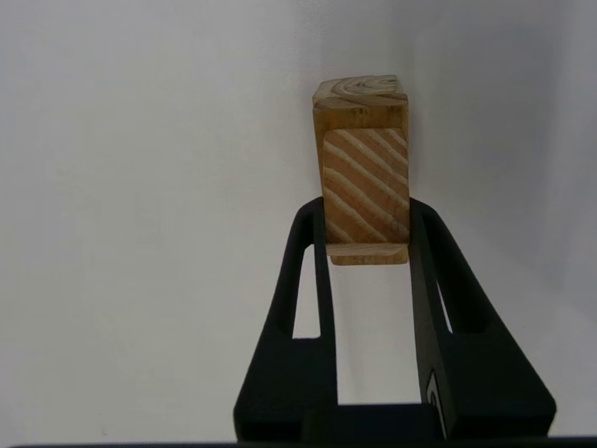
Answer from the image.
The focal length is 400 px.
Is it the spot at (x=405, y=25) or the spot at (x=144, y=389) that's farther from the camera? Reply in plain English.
From the camera's viewpoint, the farther of the spot at (x=405, y=25) and the spot at (x=144, y=389) is the spot at (x=144, y=389).
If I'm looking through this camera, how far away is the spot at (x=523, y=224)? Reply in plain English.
The spot at (x=523, y=224) lies at roughly 0.175 m from the camera.
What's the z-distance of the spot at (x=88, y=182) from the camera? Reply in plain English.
Looking through the camera, the spot at (x=88, y=182) is about 0.210 m away.
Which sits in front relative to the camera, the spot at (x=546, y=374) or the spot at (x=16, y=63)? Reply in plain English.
In the comparison between the spot at (x=546, y=374) and the spot at (x=16, y=63), the closer to the camera is the spot at (x=16, y=63).
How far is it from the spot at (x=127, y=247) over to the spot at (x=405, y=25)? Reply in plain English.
Between the spot at (x=127, y=247) and the spot at (x=405, y=25), the distance is 0.178 m.
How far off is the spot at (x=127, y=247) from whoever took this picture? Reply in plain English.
Seen from the camera, the spot at (x=127, y=247) lies at a depth of 0.228 m.
